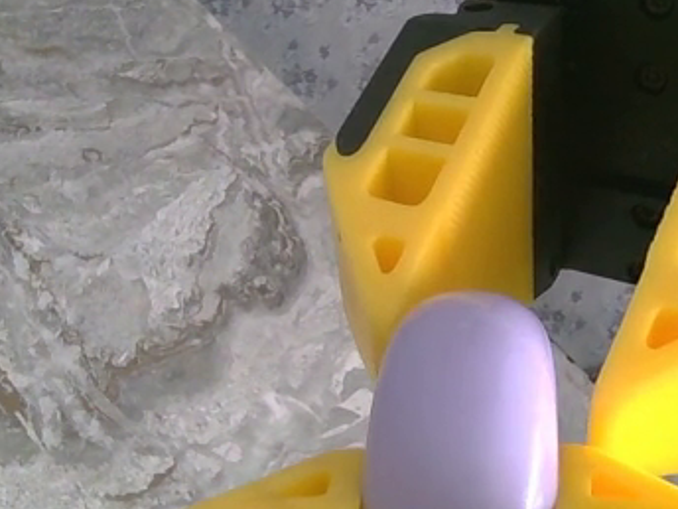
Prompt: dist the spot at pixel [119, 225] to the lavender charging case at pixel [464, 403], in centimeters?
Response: 43.7

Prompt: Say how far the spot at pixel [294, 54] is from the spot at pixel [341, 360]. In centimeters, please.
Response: 36.3

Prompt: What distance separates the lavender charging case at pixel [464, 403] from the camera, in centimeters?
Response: 7.5

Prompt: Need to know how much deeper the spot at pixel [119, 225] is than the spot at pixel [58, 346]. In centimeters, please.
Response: 7.1

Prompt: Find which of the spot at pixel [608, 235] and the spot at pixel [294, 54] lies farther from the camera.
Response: spot at pixel [294, 54]

